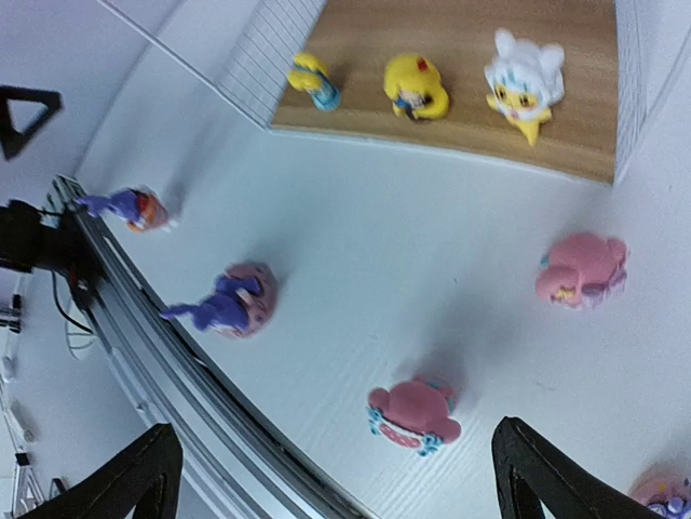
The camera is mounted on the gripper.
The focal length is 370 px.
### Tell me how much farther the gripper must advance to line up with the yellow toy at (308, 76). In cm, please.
Roughly 23.5 cm ahead of the tips.

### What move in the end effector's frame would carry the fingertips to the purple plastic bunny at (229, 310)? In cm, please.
Move 7.8 cm to the left, 6.4 cm down and 16.2 cm forward.

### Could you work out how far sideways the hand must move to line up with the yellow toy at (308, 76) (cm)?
Around 1.9 cm to the left.

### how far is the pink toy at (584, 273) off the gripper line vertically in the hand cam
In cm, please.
It's 1.2 cm up.

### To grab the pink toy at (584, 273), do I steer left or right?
Right.

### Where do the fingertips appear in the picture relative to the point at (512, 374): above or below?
In the picture, the fingertips are below the point at (512, 374).

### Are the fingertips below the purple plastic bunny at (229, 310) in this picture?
Yes.

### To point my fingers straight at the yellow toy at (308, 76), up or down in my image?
Go up.

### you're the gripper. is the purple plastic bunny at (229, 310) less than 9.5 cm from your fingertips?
No.

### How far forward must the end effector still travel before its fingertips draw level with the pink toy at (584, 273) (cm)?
That'd be 7.7 cm.

